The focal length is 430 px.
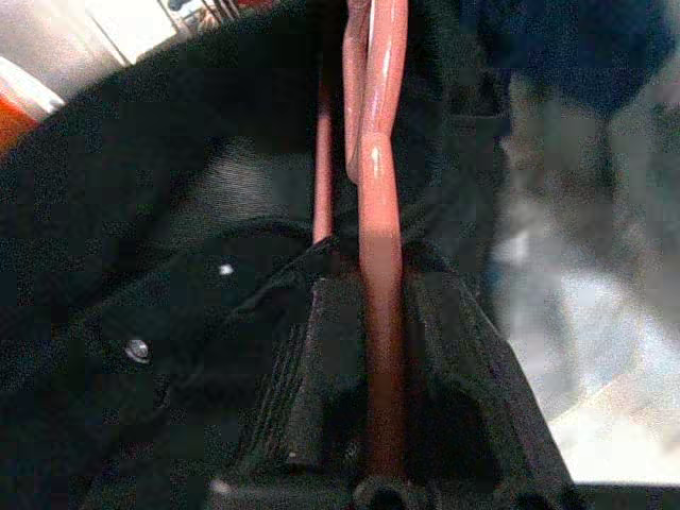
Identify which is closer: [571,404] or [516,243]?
[571,404]

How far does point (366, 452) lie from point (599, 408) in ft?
2.891

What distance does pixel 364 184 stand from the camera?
0.282ft

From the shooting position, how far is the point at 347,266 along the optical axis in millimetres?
80

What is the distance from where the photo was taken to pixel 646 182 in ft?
2.718

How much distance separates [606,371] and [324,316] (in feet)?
3.023

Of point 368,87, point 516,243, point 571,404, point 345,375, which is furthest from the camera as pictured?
point 516,243

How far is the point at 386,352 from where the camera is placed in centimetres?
7.1

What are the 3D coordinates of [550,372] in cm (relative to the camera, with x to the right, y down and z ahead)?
(41.6, 24.1, 84.1)

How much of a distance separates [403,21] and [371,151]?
3.1 centimetres

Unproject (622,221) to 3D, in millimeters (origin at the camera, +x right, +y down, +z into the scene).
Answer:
(657, -66, 993)

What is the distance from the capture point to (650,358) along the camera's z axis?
0.792 meters

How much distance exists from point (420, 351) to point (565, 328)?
95.0 cm

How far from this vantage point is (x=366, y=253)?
8.2 cm

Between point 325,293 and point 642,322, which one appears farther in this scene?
point 642,322

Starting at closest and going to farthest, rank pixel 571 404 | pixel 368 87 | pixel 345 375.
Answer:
pixel 345 375, pixel 368 87, pixel 571 404

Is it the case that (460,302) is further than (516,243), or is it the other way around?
(516,243)

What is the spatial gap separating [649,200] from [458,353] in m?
0.994

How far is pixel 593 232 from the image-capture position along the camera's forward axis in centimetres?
101.1

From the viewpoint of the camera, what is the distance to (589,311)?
35.05 inches

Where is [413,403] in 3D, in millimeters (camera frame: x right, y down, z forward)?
(12, 24, 67)

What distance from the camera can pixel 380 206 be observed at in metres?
0.083

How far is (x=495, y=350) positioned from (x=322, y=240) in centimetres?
4.1
